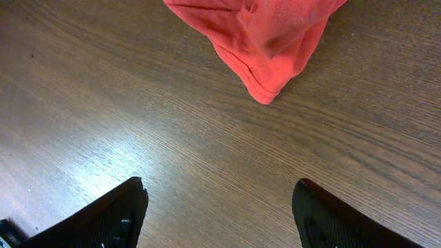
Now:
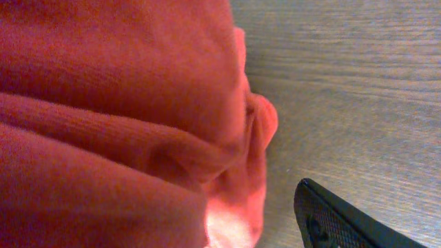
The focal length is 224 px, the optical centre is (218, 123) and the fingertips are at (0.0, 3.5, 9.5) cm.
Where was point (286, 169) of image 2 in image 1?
[352, 33]
